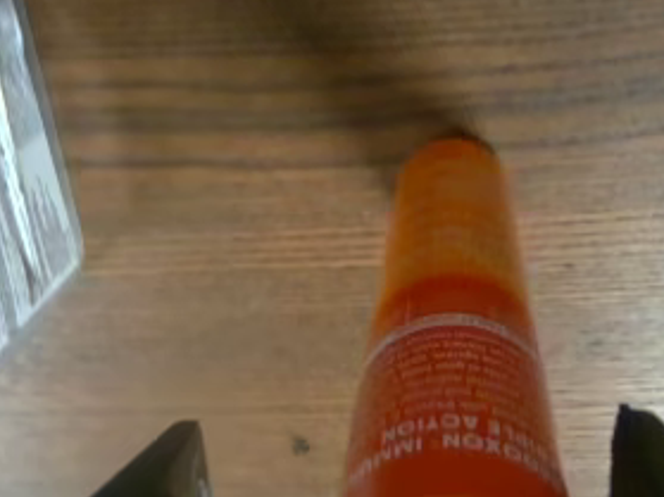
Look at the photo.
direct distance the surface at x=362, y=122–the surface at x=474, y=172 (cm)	3.3
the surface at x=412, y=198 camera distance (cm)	15.8
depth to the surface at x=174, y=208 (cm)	20.4
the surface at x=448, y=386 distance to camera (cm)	9.1
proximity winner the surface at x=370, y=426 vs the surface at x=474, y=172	surface at x=370, y=426
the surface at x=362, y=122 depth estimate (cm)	18.6
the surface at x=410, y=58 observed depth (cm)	17.8
